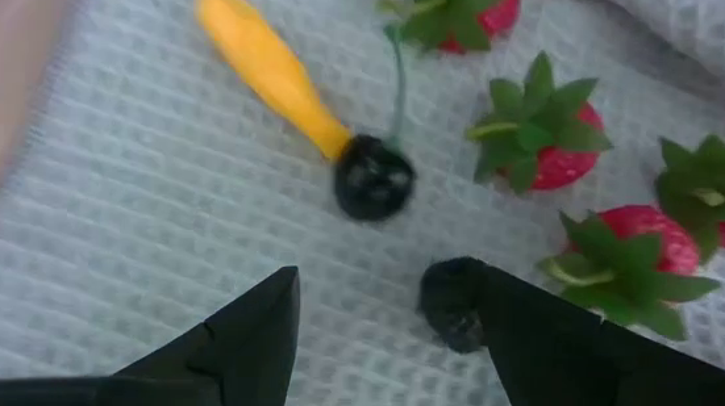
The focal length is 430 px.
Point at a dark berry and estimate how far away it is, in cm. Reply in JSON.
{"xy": [450, 304], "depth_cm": 11.2}
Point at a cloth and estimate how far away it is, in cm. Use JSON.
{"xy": [138, 267], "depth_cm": 12.1}
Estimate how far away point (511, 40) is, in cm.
14.6
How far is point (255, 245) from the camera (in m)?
0.126
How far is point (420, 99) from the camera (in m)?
0.139
